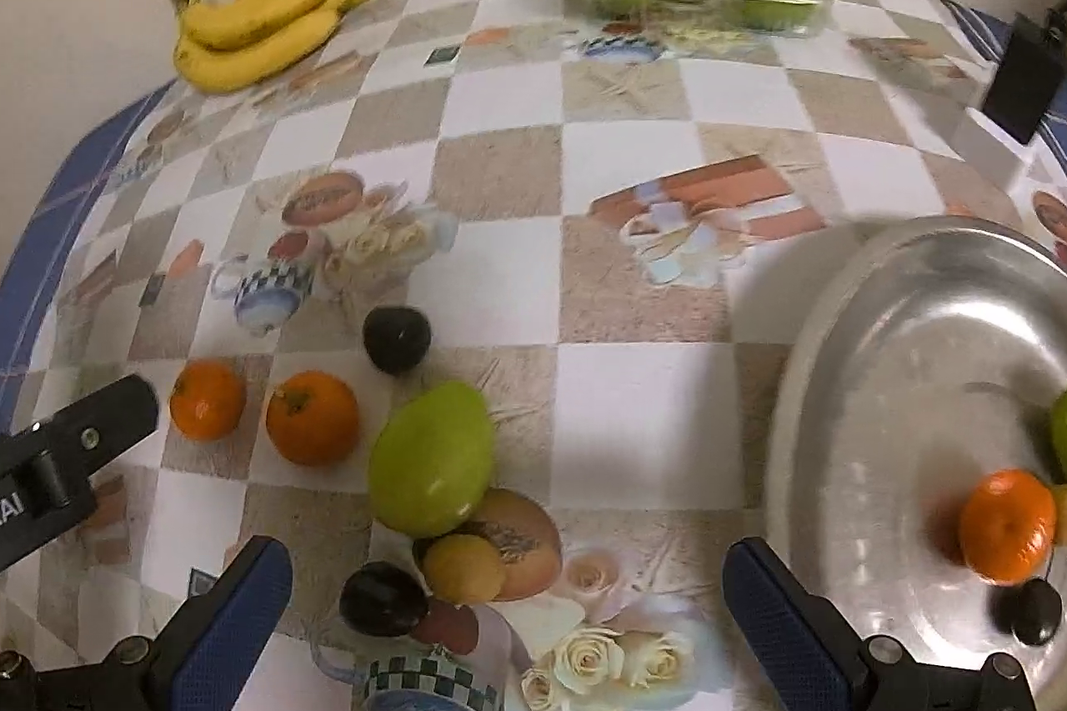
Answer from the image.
Q1. If tape were laid horizontally from the left edge of the picture, which would it reach using less tape, the yellow fruit at (x=216, y=72) or the green fruit at (x=429, y=470)?
A1. the yellow fruit

Q2. Would 'it's to the right of the yellow fruit at (x=216, y=72)' be a correct hint for locating the green fruit at (x=429, y=470) in this photo?
A2. yes

Q3. If this photo were mirrored left to right, would the orange at (x=313, y=428) end up on the left half?
A3. no

Q4. Starting at the camera, which would the arm touch after the longer straight move, the yellow fruit at (x=216, y=72) or the orange at (x=313, y=428)?
A4. the yellow fruit

Q5. If a point cloud filter discards everything beyond a cutoff distance, which of the orange at (x=313, y=428) or the yellow fruit at (x=216, y=72) could survive while the other is cut?
A5. the orange

